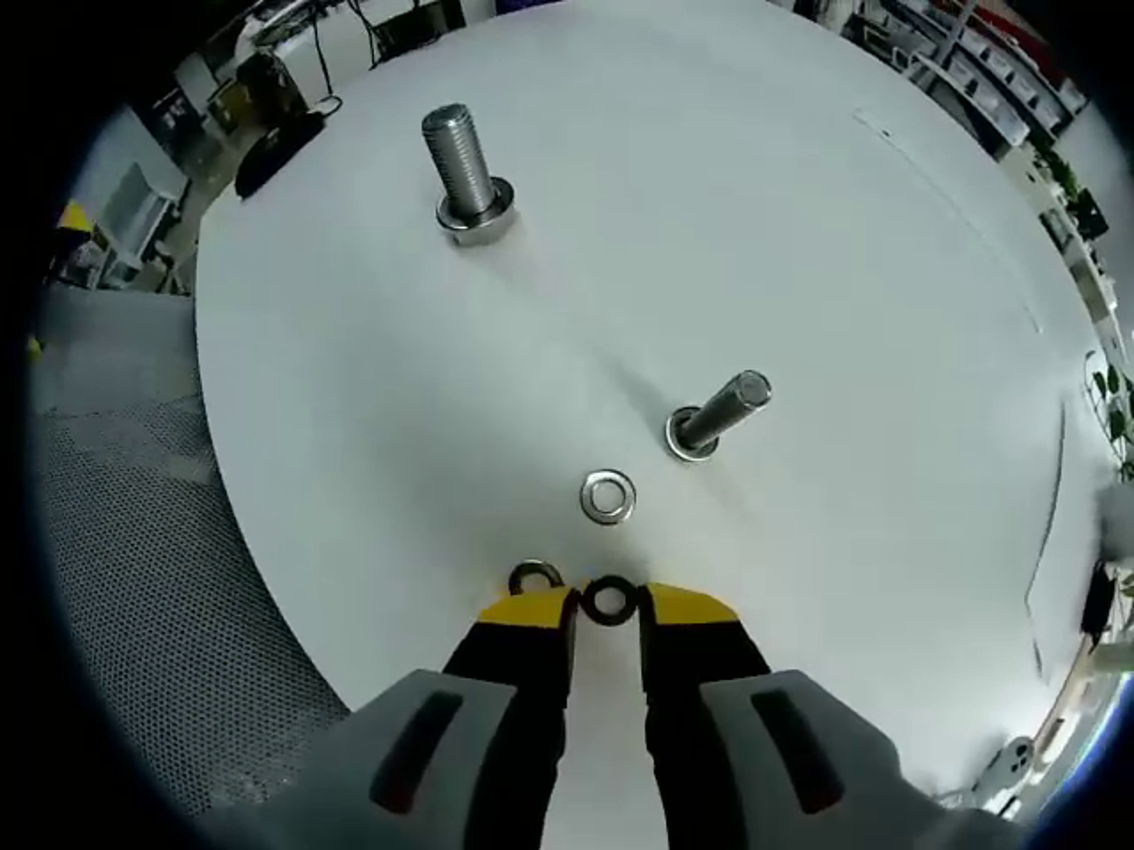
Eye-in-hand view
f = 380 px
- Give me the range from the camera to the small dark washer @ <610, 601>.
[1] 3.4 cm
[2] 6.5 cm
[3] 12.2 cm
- [3]
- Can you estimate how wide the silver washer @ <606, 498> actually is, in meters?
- 0.019 m
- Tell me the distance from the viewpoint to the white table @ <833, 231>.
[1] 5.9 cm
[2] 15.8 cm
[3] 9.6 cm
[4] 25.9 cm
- [2]
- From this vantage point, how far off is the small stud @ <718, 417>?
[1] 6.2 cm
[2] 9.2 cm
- [2]
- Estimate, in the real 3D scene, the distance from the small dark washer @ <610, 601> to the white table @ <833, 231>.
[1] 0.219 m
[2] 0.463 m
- [1]
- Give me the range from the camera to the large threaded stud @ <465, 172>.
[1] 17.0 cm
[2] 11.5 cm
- [2]
